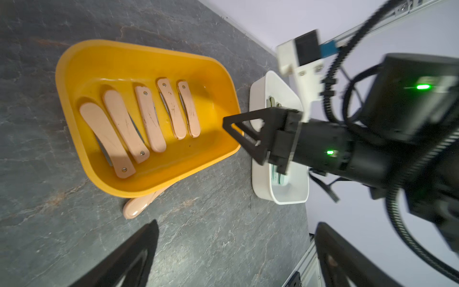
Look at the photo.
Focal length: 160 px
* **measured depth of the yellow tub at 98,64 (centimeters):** 19.3
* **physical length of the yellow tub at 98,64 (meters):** 0.244
